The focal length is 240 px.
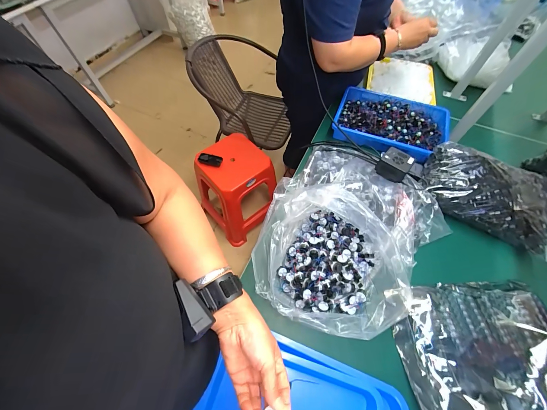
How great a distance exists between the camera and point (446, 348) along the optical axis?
0.490 meters

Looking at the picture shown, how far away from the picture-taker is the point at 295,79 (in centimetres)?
96.1

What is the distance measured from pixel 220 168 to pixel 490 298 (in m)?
1.013

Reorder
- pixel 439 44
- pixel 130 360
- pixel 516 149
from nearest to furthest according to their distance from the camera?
pixel 130 360, pixel 516 149, pixel 439 44

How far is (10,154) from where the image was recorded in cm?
14.1

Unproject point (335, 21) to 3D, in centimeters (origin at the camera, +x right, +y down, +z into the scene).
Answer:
(15.8, -46.7, 60.1)

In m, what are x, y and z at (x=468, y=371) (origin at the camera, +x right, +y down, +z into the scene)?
(0.394, 0.335, 0.476)

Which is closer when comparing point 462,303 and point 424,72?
point 462,303

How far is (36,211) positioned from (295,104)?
3.634 feet

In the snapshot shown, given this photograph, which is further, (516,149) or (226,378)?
(516,149)

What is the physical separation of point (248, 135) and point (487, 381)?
1.234 m

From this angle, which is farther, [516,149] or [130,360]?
[516,149]

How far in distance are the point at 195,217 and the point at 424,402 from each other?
0.552 m

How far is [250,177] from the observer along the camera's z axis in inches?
42.75

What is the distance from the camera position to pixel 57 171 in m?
0.167

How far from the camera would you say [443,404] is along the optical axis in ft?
1.489

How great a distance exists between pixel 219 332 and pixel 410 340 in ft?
1.485

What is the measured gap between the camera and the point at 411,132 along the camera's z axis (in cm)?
78.0

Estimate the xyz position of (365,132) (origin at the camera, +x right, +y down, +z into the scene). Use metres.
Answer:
(0.317, -0.250, 0.812)

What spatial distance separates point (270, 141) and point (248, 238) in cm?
59.1

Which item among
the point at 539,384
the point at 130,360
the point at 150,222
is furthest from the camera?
the point at 539,384

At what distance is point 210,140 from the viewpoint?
193.3cm

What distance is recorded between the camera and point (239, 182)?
41.51 inches
